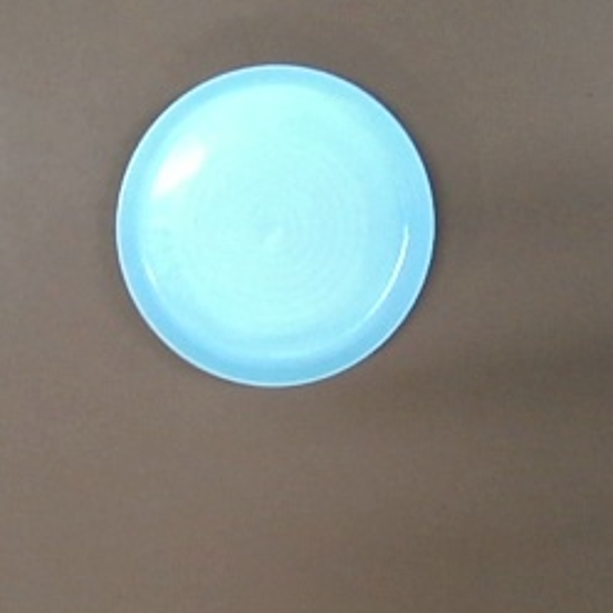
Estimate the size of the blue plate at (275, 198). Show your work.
Real size ≈ 18.4 cm
Opposite edges: (275, 65), (275, 384)
Size in pixels = 384 - 65 = 319 px
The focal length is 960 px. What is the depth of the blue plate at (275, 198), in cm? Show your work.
Depth = focal length × real size / size in pixels = 960 × 18.4 / 319 = 55.4 cm
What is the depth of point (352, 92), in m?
0.540
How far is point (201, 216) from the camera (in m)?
0.567
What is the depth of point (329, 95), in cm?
54.4
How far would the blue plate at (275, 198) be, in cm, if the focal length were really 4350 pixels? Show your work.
Depth = focal length × real size / size in pixels = 4350 × 18.4 / 319 = 250.9 cm
